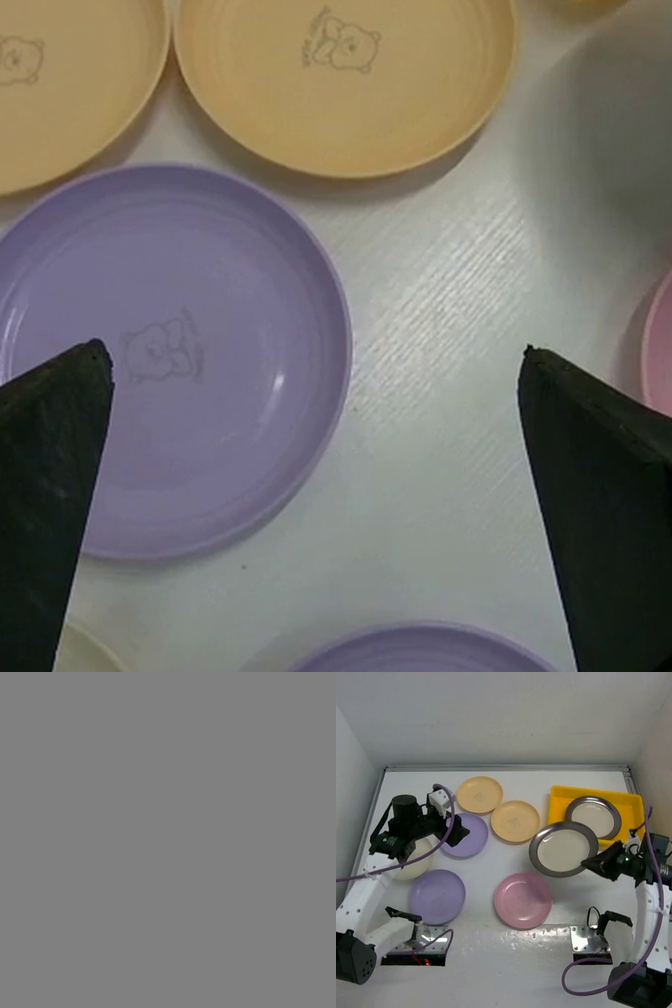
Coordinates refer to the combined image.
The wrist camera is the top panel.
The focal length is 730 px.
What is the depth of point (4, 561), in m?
0.10
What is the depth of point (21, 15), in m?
0.43
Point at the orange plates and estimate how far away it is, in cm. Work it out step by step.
Pixel: (346, 32)
Opposite edges: (177, 32), (514, 32)
Span in pixels = 514 - 177 = 337 px
Actual span ≈ 19.7 cm
Distance = focal length · actual span / span in pixels = 730 · 19.7 / 337 = 42.7 cm
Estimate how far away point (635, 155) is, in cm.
43.0
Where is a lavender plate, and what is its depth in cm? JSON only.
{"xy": [151, 351], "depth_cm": 38.0}
